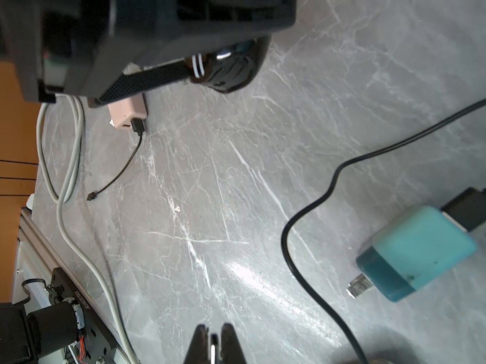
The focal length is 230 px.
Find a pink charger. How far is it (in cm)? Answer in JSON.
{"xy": [128, 109], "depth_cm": 26.9}
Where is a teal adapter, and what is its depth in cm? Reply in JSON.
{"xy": [424, 242], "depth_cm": 11.3}
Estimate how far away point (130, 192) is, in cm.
31.0
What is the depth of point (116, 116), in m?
0.279
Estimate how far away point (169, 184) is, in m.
0.267
